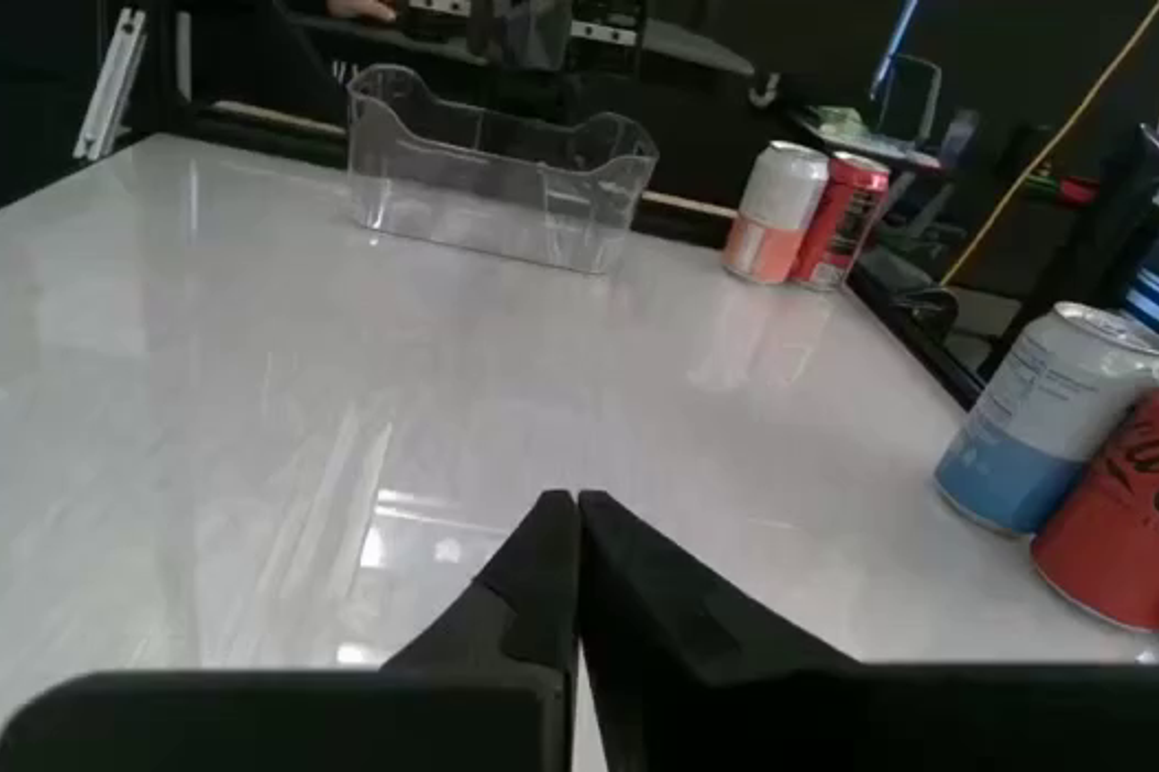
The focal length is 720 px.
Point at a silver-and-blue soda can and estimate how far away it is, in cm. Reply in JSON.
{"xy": [1085, 361], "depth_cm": 35.3}
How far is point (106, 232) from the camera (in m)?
0.492
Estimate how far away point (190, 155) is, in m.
0.654
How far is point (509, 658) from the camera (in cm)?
5.9
